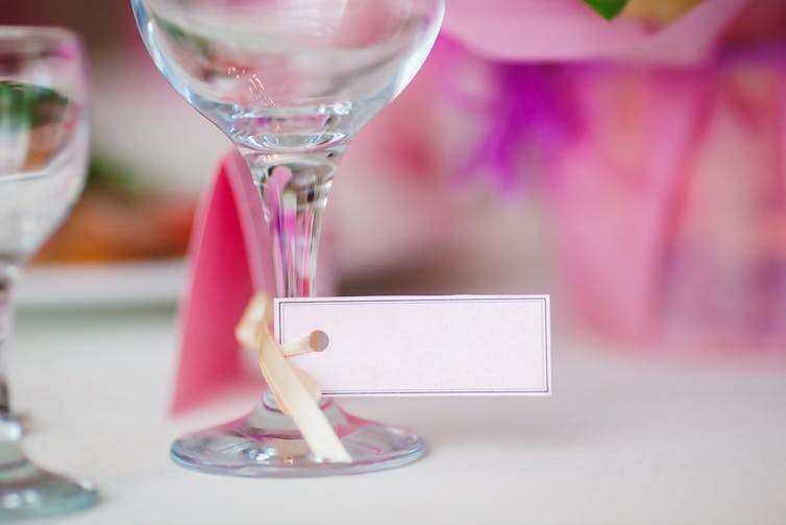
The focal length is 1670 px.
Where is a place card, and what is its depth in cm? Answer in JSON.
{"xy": [422, 343], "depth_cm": 42.7}
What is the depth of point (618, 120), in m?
0.58
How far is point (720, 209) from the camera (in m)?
0.57
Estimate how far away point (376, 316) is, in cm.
42.7
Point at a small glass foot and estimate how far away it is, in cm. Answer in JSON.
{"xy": [288, 447], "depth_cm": 42.5}
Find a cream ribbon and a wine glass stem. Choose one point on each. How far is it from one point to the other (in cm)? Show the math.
Cream ribbon: pixel (291, 379), depth ≈ 42.2 cm
Wine glass stem: pixel (294, 211), depth ≈ 43.1 cm
Difference in the image plane ≈ 4.3 cm
Depth difference = 43.1 - 42.2 = 0.9 cm
Distance = √(difference in the image plane² + depth difference²) = √(4.3² + 0.9²) = 4.4 cm
